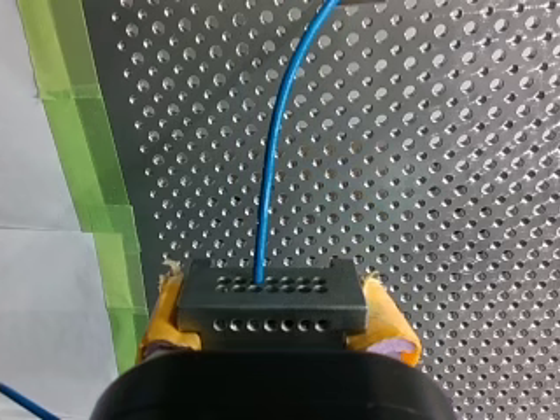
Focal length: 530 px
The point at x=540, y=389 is 0.00 m above the tabletop.
